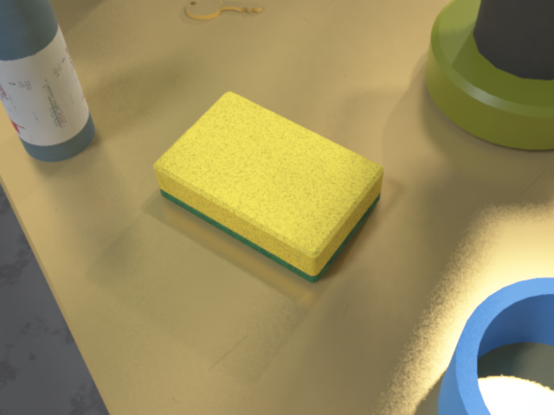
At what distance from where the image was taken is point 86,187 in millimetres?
415

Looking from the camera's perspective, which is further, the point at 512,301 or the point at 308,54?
the point at 308,54

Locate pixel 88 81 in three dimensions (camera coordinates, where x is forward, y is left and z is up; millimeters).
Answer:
(465, 121, 81)

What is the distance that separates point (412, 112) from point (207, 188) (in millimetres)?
143

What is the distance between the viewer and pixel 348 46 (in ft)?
1.562

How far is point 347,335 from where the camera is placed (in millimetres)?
355

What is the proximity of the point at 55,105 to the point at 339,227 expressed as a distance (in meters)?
0.169

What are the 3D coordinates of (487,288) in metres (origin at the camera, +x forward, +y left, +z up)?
(0.368, -0.107, -0.041)

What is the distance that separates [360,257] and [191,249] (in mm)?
90

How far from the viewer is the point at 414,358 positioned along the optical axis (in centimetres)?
34.7

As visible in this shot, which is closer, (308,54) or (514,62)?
(514,62)

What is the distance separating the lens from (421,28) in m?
0.484

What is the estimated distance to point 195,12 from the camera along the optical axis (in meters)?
0.496

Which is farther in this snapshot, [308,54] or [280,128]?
[308,54]

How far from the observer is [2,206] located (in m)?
1.346

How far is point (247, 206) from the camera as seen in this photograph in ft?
1.210

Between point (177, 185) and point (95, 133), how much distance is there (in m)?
0.084
